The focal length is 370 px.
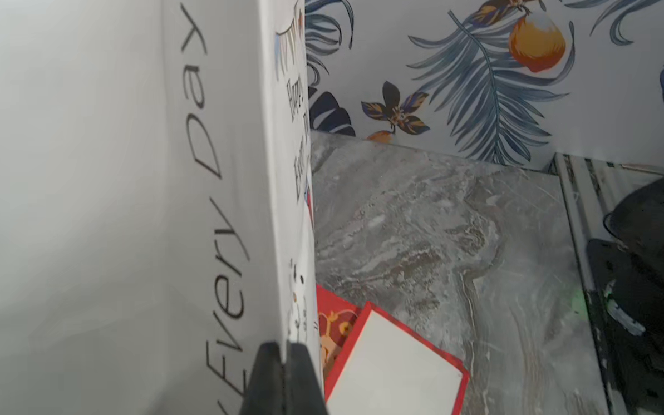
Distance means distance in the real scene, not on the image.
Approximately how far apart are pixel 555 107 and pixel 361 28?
346mm

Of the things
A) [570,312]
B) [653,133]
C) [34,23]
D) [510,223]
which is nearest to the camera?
[34,23]

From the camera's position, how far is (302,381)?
0.271 feet

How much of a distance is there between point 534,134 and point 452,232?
0.902 ft

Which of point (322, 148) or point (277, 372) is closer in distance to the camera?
point (277, 372)

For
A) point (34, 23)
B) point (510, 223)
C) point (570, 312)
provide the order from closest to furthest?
point (34, 23) → point (570, 312) → point (510, 223)

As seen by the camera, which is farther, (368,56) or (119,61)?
(368,56)

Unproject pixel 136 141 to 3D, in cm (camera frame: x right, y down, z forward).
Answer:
(-6.0, -1.9, 10.6)

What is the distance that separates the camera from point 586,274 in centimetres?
50.3

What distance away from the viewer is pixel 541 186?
627 millimetres

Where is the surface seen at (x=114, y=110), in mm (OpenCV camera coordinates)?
(-63, -26, 99)

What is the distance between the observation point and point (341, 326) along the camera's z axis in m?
0.41

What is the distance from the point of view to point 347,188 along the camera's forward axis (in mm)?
609

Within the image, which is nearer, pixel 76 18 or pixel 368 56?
pixel 76 18

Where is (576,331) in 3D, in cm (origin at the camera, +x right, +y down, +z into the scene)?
(24.9, 11.6, 44.6)

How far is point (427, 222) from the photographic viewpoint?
55.9 cm

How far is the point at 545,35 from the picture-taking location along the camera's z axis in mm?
587

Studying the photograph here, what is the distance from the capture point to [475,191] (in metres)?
0.61

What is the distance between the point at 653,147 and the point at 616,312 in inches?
13.26

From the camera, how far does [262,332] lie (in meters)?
0.10

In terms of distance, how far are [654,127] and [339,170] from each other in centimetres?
47.8

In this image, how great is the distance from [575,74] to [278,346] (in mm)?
681

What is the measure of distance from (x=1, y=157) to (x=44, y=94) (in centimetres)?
1.8
